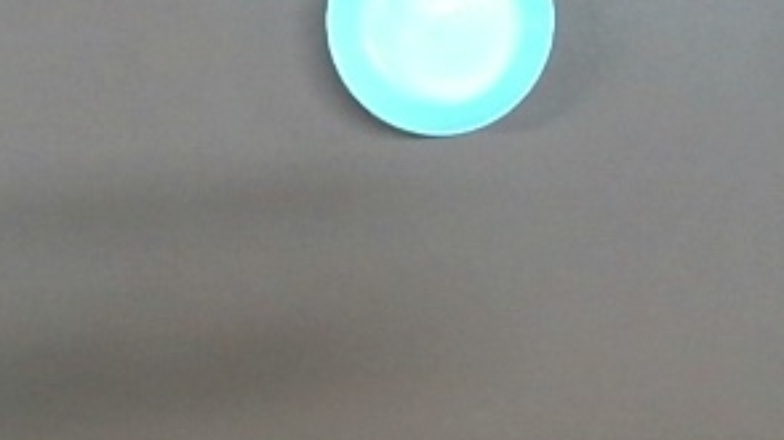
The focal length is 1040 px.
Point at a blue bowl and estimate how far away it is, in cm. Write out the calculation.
Location: (441, 17)
Opposite edges: (326, 21), (556, 21)
Span in the image = 556 - 326 = 230 px
Actual span ≈ 12.4 cm
Distance = focal length · actual span / span in the image = 1040 · 12.4 / 230 = 56.1 cm
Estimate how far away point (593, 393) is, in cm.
62.1
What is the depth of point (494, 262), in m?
0.609
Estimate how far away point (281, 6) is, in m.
0.582
